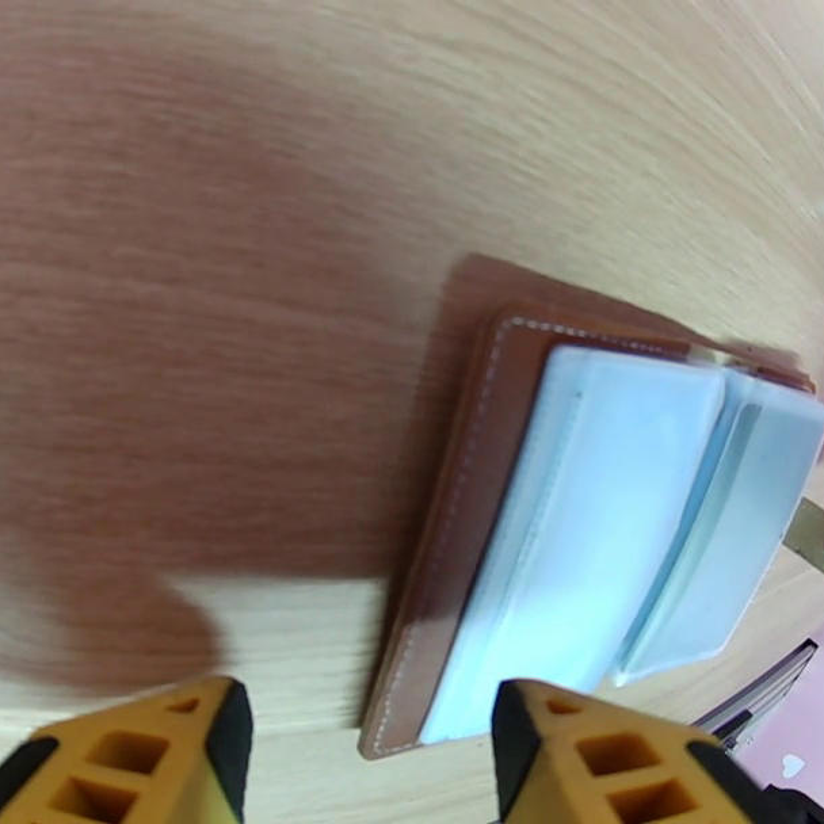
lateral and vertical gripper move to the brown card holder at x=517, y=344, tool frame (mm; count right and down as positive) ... (21, -57)
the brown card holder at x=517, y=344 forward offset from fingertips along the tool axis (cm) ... 2.1
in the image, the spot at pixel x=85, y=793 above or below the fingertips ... below
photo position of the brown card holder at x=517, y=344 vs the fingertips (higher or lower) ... higher
